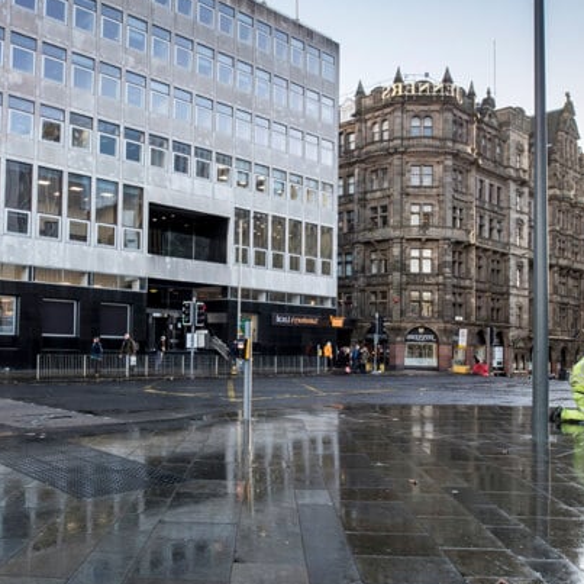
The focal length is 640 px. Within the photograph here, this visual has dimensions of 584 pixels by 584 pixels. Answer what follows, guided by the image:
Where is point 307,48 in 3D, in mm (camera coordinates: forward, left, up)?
(47090, -1053, 17363)

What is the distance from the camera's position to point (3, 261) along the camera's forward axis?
96.5 ft

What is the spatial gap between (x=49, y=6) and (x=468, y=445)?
104 ft

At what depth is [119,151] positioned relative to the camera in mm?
34635

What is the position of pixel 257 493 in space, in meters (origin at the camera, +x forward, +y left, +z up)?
(6.59, 0.37, -2.11)

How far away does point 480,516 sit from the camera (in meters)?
5.97

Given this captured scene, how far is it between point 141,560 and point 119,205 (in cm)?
3164

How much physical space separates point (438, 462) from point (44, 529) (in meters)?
5.59

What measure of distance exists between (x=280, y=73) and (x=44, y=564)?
43938 millimetres

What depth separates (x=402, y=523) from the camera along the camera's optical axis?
18.5ft

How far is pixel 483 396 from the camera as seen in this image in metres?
24.4

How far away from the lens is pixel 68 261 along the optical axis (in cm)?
3181

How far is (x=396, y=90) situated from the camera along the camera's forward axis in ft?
200

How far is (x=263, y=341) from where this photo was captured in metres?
42.4

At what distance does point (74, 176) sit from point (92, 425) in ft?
77.2

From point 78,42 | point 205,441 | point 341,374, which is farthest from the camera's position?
point 341,374

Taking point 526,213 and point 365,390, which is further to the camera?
point 526,213

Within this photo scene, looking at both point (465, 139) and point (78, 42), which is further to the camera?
point (465, 139)

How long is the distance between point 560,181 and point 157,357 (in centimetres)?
6172

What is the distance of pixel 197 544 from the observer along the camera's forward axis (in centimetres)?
483

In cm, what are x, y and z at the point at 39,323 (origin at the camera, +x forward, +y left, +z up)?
(3053, 1238, -156)

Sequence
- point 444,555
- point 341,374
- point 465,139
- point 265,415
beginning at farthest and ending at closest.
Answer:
point 465,139 → point 341,374 → point 265,415 → point 444,555

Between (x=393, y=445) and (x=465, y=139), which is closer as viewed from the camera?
(x=393, y=445)
